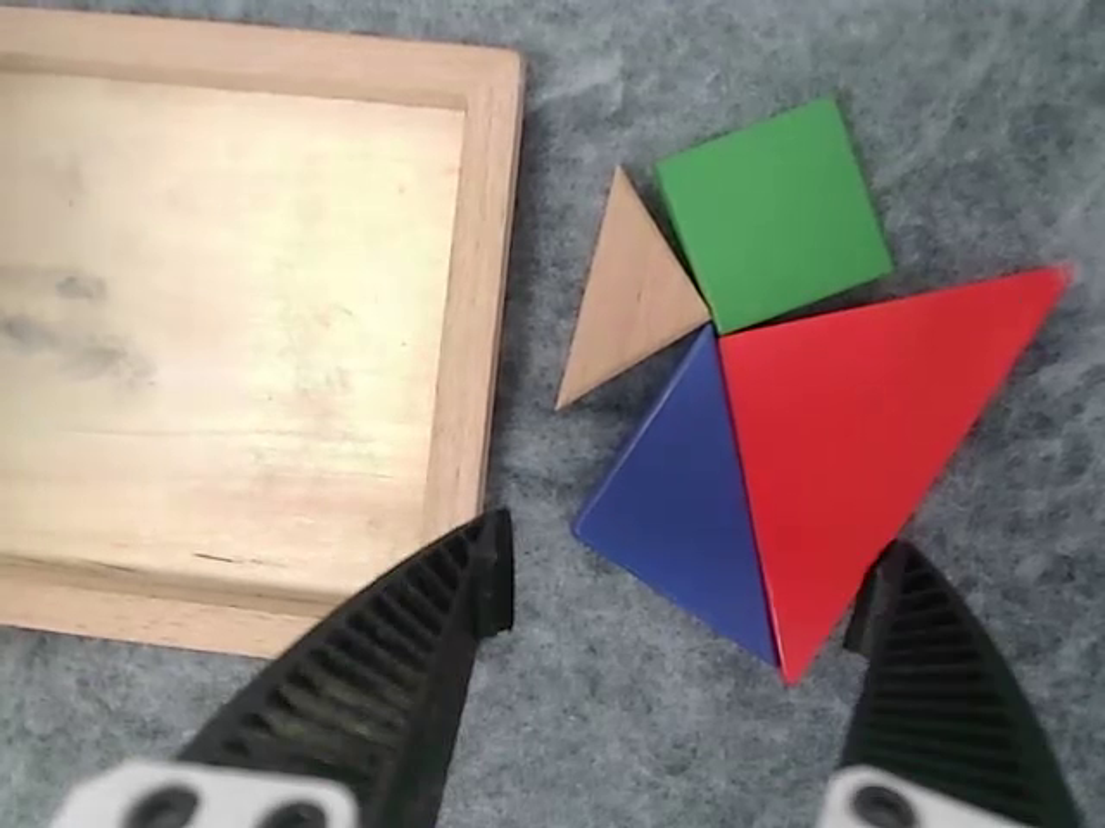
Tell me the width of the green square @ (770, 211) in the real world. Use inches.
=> 1.4 inches
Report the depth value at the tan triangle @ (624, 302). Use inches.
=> 5.9 inches
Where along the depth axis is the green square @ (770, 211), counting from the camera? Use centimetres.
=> 14.8 centimetres
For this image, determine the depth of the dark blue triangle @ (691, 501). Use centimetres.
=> 14.9 centimetres
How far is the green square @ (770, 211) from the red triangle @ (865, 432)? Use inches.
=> 1.8 inches
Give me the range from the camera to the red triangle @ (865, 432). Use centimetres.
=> 14.8 centimetres
